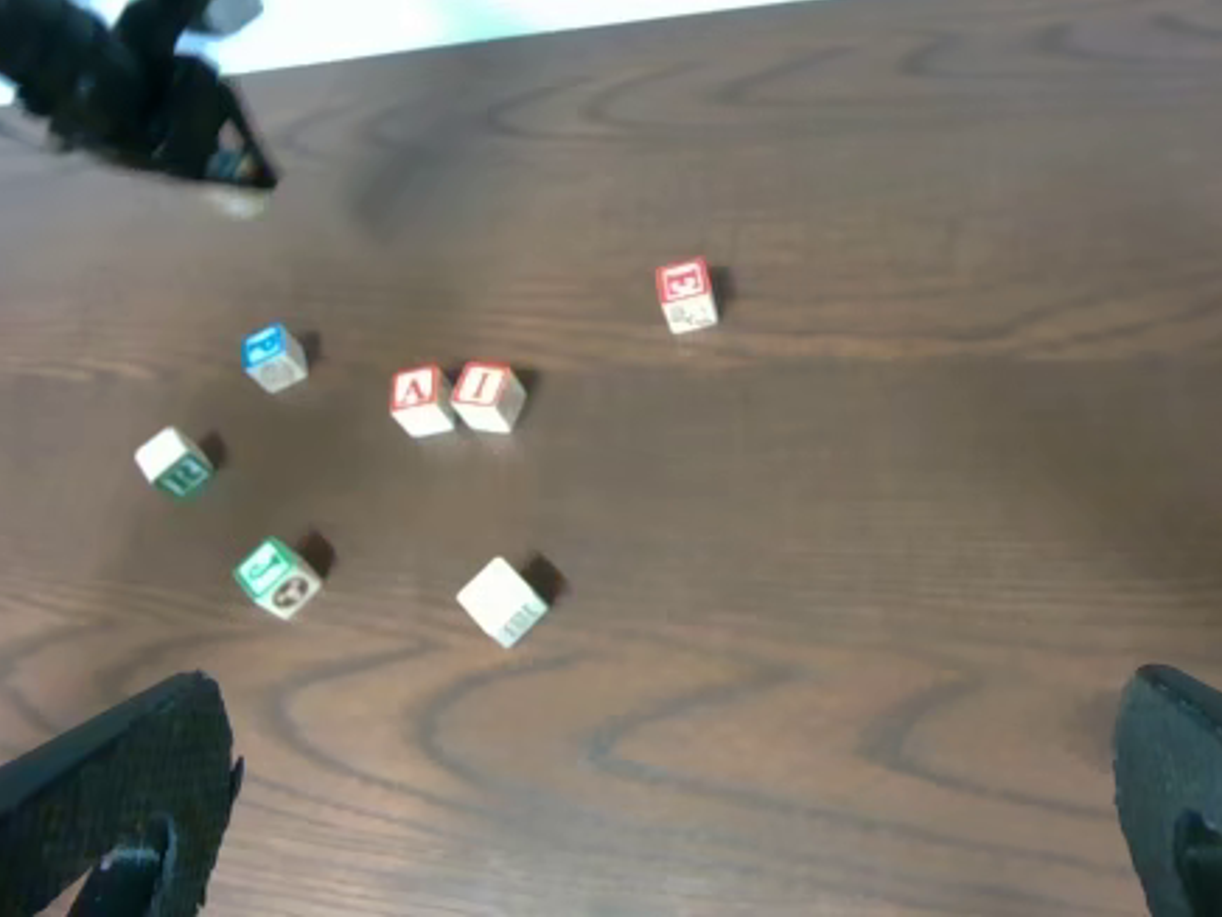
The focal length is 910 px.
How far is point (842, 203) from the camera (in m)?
0.59
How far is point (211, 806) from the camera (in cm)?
9.4
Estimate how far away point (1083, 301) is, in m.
0.51
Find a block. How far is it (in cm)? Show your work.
Pixel: (503, 604)
Edges: (477, 578), (528, 629)
Size in the image = sqrt((528 - 477)**2 + (629 - 578)**2) = 72 px
Actual size ~ 3.8 cm
Depth = focal length * actual size / size in the image = 910 * 3.8 / 72 = 48.0 cm
